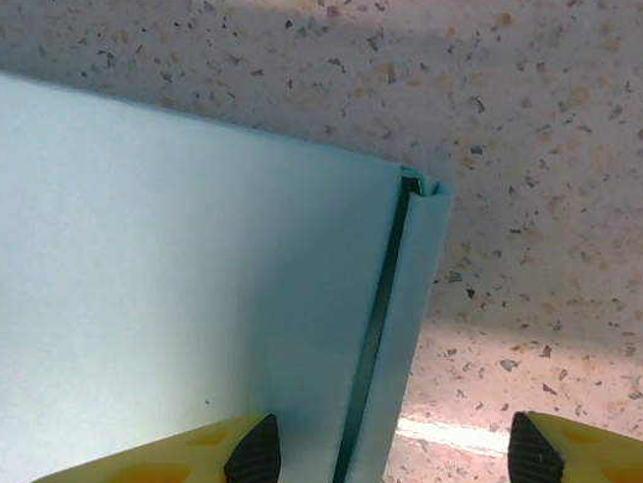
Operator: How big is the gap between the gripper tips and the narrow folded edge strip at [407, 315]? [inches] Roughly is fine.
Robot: 1 inch
